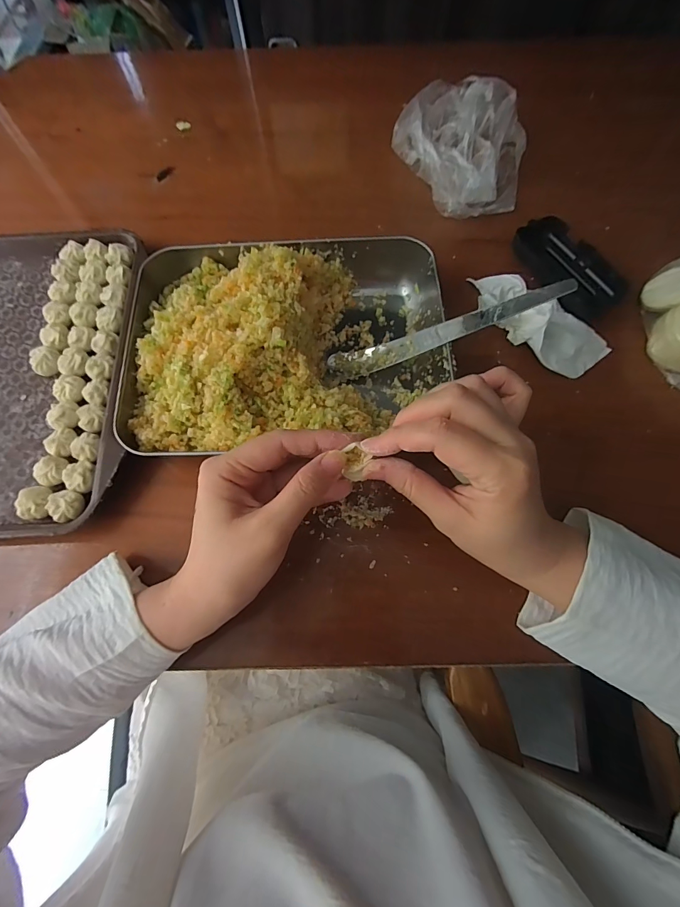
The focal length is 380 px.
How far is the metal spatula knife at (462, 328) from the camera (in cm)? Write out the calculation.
Edge pixels: (329, 371), (574, 292)
Physical size across the view ≈ 20.2 cm
Apparent size = √((574 − 329)² + (371 − 292)²) = 257 px
Distance from the camera = focal length × physical size / apparent size = 380 × 20.2 / 257 = 29.9 cm
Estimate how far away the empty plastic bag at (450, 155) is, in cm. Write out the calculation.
Edge pixels: (468, 76), (468, 217)
Physical size across the view ≈ 15.0 cm
Apparent size = 217 − 76 = 141 px
Distance from the camera = focal length × physical size / apparent size = 380 × 15.0 / 141 = 40.4 cm
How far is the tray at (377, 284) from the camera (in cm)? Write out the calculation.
Edge pixels: (119, 375), (453, 354)
Physical size across the view ≈ 27.8 cm
Apparent size = √((453 − 119)² + (375 − 354)²) = 335 px
Distance from the camera = focal length × physical size / apparent size = 380 × 27.8 / 335 = 31.5 cm
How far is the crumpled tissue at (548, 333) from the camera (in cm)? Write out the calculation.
Edge pixels: (470, 278), (595, 365)
Physical size across the view ≈ 13.5 cm
Apparent size = √((595 − 470)² + (365 − 278)²) = 152 px
Distance from the camera = focal length × physical size / apparent size = 380 × 13.5 / 152 = 33.8 cm
